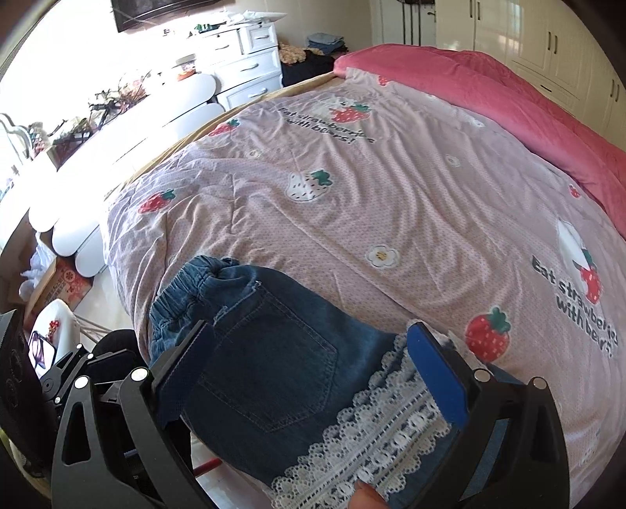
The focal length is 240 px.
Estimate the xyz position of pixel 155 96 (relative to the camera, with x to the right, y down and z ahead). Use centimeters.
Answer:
(-76.1, -79.3, 79.4)

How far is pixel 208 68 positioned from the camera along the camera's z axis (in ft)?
3.08

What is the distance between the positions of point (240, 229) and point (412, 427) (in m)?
0.29

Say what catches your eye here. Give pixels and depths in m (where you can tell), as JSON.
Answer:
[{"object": "pink quilt", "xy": [509, 98]}, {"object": "pants", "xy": [274, 372], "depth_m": 0.187}, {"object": "cluttered white table", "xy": [117, 129]}]

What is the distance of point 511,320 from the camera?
0.19 metres

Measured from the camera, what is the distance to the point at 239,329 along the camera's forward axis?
184mm

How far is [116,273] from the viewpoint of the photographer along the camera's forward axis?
0.29 m

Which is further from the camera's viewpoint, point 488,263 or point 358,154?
point 358,154

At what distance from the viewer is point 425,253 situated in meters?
0.26

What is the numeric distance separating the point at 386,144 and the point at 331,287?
11.60 inches

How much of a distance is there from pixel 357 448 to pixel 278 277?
16.2cm

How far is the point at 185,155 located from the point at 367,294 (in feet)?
1.44

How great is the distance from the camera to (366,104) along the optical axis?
0.50 meters

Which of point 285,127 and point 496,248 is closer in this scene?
point 496,248

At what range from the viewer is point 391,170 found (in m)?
0.34

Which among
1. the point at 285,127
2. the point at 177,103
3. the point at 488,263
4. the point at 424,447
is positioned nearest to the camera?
the point at 424,447

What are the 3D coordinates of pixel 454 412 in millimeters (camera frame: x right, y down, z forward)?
(50, 53, 59)

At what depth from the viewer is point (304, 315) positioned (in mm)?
205
